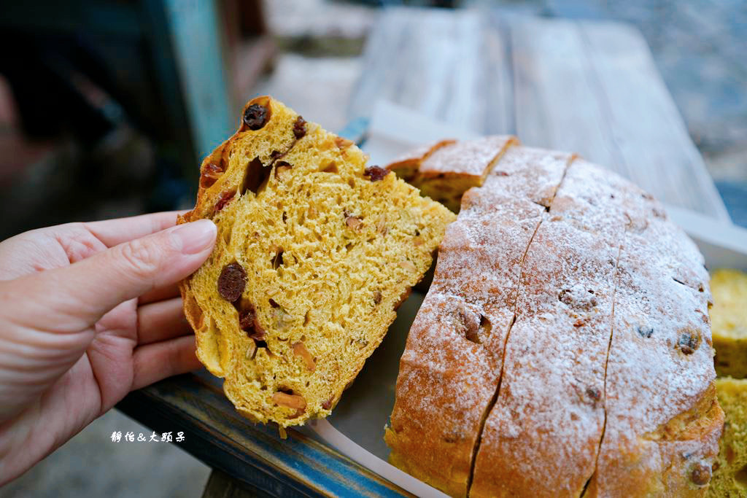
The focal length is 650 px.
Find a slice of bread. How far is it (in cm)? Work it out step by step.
Location: (300, 262)
Edges: (278, 422), (320, 128)
Apparent size = sqrt((320 - 278)**2 + (422 - 128)**2) = 297 px
Physical size ~ 10.5 cm
Depth = focal length * physical size / apparent size = 650 * 10.5 / 297 = 23.0 cm
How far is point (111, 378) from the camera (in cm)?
25.1
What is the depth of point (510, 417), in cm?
20.6
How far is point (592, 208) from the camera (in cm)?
24.3
